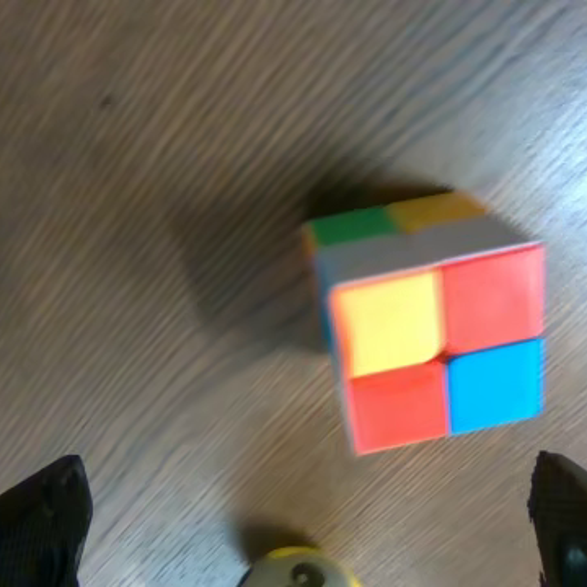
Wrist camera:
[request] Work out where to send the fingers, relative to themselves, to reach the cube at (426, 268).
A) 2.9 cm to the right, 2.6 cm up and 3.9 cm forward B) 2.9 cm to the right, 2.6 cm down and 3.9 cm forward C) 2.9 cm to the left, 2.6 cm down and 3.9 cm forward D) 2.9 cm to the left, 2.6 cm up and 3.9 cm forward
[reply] A)
